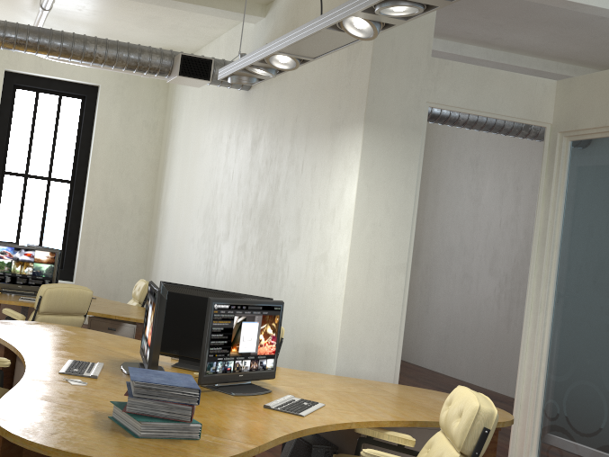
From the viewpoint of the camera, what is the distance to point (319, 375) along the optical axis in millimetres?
6099

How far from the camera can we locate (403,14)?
4241mm

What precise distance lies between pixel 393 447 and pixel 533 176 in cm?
824

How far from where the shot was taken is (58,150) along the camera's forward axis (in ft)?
66.4

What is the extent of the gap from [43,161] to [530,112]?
596 inches

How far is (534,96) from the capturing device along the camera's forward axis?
7.58 m

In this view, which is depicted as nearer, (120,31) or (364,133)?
(364,133)

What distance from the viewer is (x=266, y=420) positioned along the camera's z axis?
4.20 meters

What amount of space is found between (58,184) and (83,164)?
792cm

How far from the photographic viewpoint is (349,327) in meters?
6.90

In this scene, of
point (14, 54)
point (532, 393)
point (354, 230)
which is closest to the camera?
point (354, 230)

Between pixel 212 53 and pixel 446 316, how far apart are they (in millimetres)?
5806

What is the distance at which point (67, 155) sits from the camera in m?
20.4

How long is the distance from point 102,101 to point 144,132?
0.88 meters

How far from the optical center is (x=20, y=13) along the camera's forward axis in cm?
1045

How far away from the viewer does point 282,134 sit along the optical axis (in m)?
8.47

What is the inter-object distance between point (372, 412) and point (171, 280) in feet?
23.2

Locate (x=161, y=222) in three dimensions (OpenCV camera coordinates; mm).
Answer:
(-2245, -86, 12567)

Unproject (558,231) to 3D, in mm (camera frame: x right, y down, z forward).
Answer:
(2108, 15, 7526)

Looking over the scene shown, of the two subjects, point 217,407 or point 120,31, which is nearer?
point 217,407

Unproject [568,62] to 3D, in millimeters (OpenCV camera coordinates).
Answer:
(3235, -2112, 11023)

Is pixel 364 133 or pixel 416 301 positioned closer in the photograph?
pixel 364 133

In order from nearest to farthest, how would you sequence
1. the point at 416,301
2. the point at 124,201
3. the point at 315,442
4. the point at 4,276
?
the point at 315,442 < the point at 4,276 < the point at 124,201 < the point at 416,301
